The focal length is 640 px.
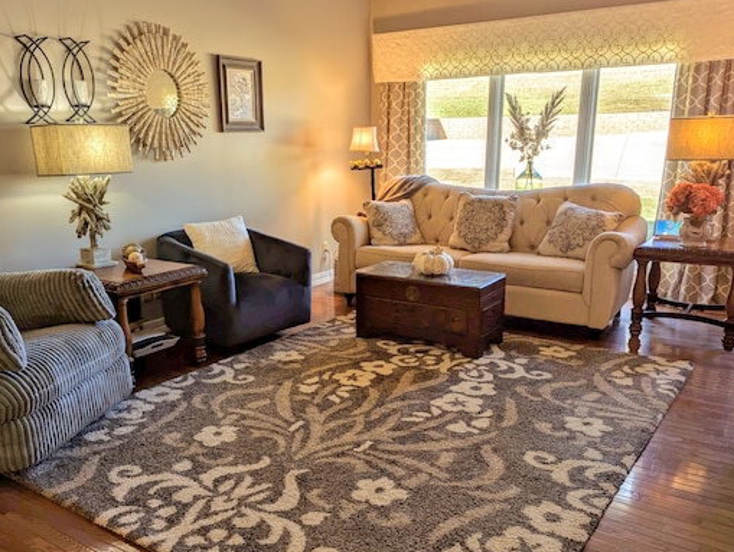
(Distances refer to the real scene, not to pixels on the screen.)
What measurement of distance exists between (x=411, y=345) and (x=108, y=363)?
188cm

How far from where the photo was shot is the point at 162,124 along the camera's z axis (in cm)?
421

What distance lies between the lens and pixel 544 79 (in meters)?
5.56

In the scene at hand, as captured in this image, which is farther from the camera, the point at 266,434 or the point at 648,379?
the point at 648,379

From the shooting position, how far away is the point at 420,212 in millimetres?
5260

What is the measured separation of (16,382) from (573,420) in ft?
7.83

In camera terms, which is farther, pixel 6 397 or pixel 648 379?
pixel 648 379

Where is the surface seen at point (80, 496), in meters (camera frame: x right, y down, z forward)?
(-1.06, 0.82, 2.27)

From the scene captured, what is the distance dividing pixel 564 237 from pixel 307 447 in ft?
8.41

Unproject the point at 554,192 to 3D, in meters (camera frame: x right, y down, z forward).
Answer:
(1.38, -0.62, 4.82)

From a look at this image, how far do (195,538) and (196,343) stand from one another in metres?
1.81

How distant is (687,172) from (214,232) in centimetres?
347

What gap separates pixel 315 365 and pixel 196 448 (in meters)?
1.13

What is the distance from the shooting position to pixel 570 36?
17.2ft

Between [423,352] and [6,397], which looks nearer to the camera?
[6,397]

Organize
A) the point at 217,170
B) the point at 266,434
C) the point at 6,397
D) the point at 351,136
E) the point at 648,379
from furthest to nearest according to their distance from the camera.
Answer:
the point at 351,136
the point at 217,170
the point at 648,379
the point at 266,434
the point at 6,397

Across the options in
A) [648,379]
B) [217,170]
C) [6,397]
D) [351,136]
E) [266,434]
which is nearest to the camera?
[6,397]

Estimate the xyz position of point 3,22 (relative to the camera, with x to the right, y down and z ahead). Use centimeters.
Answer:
(-192, -134, 334)

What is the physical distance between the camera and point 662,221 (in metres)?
4.45

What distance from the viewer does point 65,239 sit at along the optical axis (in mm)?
3742

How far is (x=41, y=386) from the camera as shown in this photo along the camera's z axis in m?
2.43

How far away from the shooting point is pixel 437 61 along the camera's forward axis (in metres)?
5.87

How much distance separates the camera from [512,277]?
435cm
